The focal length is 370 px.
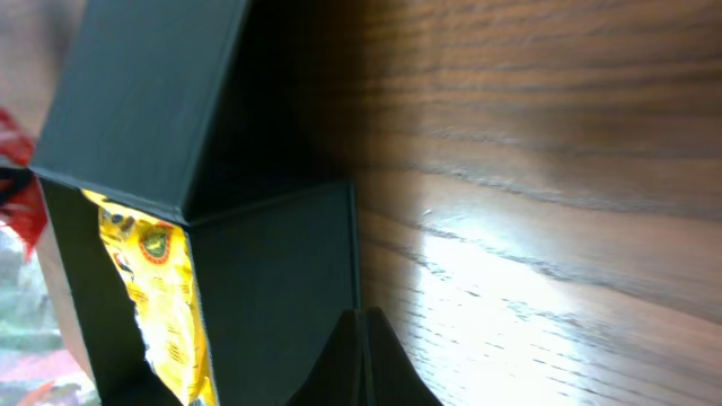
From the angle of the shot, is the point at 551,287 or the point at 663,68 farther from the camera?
the point at 551,287

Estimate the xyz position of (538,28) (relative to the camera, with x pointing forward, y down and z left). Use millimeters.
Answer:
(110, -52, -55)

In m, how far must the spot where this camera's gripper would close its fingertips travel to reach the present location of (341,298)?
0.077

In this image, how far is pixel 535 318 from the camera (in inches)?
5.19

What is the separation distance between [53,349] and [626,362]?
1405 millimetres

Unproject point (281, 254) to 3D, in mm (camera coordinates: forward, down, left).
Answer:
(141, 20, 29)

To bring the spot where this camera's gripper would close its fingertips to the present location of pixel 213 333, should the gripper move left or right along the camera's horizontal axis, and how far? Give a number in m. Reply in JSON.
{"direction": "left", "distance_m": 0.049}

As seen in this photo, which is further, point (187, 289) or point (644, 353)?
point (187, 289)

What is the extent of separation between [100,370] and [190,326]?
5.08 inches

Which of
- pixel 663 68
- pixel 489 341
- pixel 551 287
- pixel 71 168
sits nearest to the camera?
pixel 663 68

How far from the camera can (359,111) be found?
15.9cm

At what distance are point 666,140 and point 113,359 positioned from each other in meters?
0.356

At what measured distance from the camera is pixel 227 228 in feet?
0.401

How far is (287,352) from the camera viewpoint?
15.2 centimetres

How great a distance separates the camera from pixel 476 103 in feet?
0.417

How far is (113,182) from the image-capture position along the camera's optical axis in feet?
0.470

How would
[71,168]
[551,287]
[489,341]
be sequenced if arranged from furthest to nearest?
[71,168]
[489,341]
[551,287]

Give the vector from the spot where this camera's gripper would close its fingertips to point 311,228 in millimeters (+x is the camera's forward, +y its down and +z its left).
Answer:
(56, -24, 19)

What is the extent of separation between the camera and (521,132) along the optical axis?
12.0 centimetres

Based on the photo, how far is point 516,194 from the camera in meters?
0.126

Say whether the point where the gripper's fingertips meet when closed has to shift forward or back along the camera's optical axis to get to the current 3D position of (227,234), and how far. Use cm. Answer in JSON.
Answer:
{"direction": "forward", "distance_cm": 2.8}

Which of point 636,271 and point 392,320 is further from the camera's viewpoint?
point 392,320

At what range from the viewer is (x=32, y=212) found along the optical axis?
37.8 cm

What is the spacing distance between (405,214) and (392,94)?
5.0 cm

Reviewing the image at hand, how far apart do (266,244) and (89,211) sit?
18.7cm

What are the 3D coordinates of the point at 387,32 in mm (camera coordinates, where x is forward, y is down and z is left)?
(142, -66, -12)

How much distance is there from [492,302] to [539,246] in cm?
3.0
